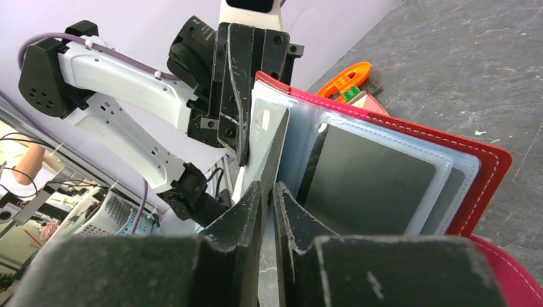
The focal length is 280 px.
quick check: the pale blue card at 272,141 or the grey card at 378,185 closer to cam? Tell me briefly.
Should be the grey card.
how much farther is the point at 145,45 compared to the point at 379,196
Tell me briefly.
Something like 58.6 centimeters.
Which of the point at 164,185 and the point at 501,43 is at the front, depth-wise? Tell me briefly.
The point at 501,43 is closer to the camera.
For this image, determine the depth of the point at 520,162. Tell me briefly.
About 26.8 centimeters.
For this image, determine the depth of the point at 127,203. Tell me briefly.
The camera is 86.0 centimeters from the point at 127,203.
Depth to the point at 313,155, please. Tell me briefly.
The depth is 14.2 centimeters.
